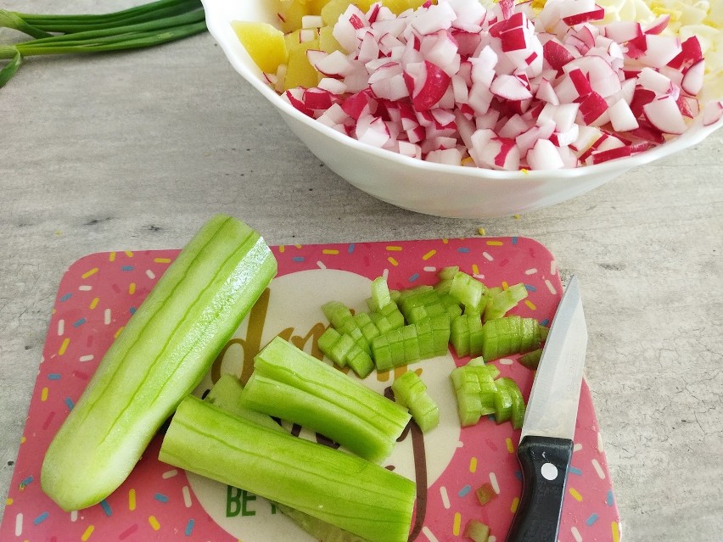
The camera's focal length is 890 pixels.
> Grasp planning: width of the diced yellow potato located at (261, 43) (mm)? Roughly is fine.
Roughly 20 mm
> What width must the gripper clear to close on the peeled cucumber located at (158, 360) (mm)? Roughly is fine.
Roughly 39 mm
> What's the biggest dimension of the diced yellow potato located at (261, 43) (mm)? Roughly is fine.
Roughly 30 mm
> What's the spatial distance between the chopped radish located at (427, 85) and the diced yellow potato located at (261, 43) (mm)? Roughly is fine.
Roughly 98 mm
